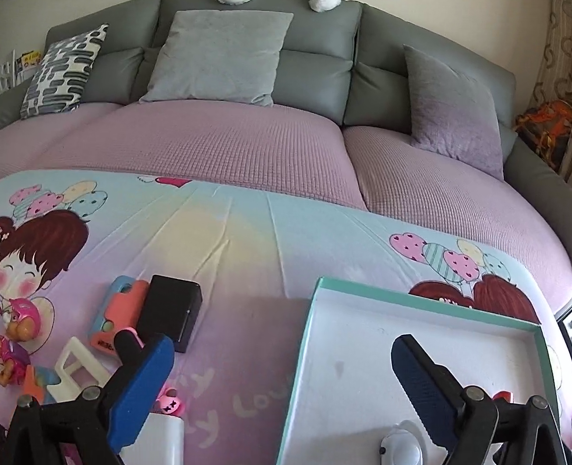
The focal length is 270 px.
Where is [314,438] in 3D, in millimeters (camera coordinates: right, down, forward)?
(20, 135, 140)

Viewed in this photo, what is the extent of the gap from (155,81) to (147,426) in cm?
83.2

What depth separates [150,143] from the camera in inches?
17.48

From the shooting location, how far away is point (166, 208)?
0.296 m

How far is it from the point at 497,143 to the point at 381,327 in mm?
883

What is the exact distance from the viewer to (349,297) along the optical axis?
0.216 meters

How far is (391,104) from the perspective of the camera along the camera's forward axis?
2.491 feet

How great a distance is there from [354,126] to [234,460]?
0.903 meters

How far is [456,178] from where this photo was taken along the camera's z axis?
54.9 cm

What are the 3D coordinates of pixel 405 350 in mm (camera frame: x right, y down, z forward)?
(48, 46, 92)

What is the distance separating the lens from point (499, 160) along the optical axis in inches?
26.87

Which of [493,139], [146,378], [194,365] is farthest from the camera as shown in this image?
[493,139]

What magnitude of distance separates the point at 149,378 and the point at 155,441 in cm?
8.0

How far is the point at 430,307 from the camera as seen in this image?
0.688 feet

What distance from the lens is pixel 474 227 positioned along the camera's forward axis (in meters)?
0.416

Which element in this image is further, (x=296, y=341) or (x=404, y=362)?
(x=296, y=341)

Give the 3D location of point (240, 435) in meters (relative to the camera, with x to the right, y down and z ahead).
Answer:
(-0.030, 0.132, 0.138)

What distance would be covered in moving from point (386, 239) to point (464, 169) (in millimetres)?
523

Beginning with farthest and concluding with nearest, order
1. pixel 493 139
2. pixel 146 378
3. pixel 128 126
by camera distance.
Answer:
pixel 493 139, pixel 128 126, pixel 146 378

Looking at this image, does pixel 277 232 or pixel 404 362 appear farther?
pixel 277 232

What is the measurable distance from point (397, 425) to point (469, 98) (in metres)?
0.936

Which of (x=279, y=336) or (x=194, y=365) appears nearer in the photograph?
(x=194, y=365)

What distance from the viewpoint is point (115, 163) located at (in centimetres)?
39.2
